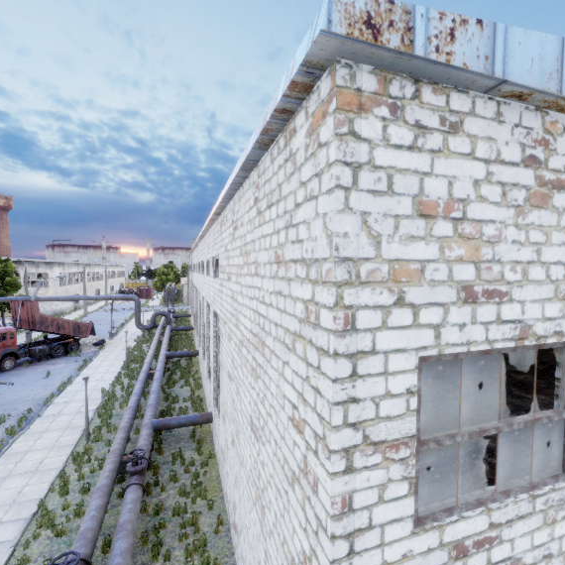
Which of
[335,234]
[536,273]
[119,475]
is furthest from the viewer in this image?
[119,475]

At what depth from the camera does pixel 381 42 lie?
2.97 m

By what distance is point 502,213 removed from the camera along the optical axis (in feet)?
12.9

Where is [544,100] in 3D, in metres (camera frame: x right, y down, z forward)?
(3.25, -2.25, 3.86)

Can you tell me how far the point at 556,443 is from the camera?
4.79 m

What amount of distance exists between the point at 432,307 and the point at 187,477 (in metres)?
14.0

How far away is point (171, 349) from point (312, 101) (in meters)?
34.0

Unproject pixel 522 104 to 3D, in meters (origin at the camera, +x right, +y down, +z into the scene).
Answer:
(3.04, -2.25, 3.95)

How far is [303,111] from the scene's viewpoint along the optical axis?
13.1 feet

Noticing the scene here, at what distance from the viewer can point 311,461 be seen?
3850 millimetres

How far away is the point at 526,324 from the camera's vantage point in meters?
4.14

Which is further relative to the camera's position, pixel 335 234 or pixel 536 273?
pixel 536 273

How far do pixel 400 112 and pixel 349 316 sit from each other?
2275mm

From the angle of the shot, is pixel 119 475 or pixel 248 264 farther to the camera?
pixel 119 475

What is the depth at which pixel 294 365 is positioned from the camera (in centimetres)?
440

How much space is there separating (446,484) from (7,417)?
78.2ft

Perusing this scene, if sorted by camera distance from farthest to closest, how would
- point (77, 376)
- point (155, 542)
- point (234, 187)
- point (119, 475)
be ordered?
point (77, 376) > point (119, 475) > point (155, 542) > point (234, 187)

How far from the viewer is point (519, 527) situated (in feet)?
14.0

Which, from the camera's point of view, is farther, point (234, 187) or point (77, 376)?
point (77, 376)

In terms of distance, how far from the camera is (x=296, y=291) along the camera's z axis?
169 inches

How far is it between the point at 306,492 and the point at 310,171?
4005mm

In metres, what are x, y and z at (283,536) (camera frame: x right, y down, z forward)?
(0.03, 4.01, 4.96)

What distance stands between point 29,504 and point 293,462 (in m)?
13.7
